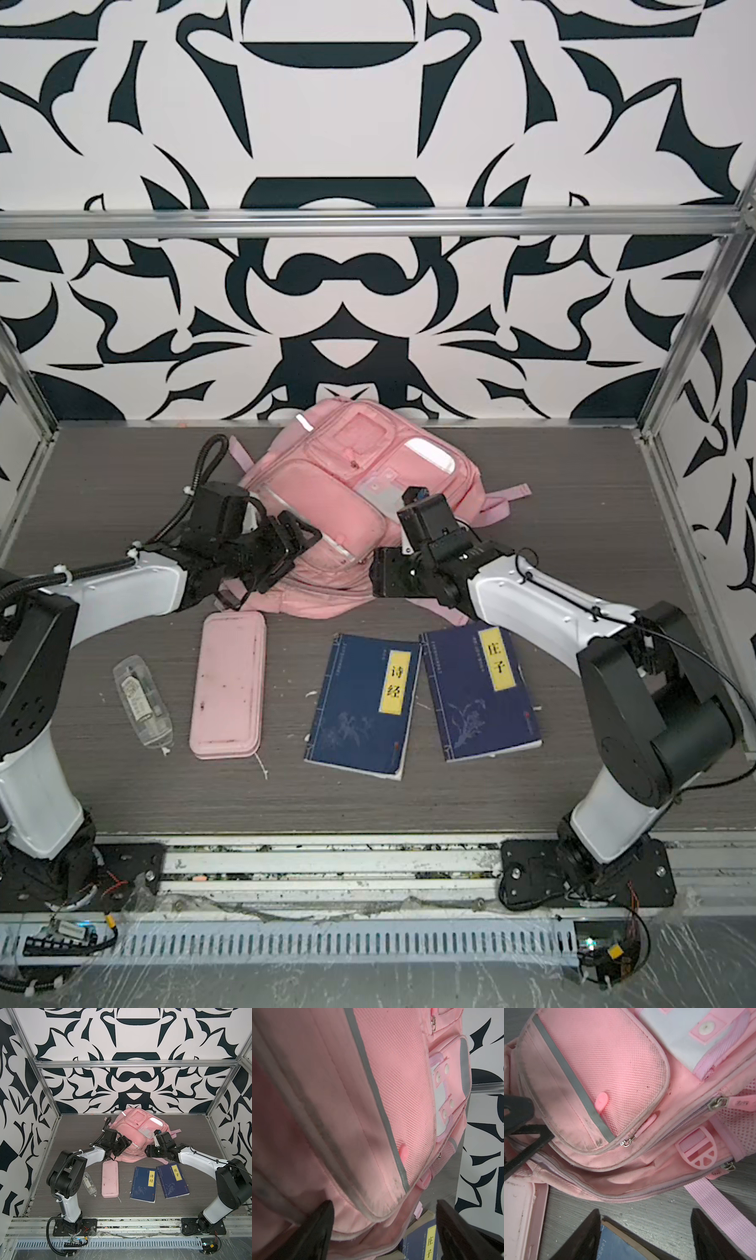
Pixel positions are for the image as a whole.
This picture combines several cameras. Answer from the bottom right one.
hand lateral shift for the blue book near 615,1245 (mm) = 41 to the left
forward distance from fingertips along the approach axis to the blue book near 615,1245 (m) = 0.044
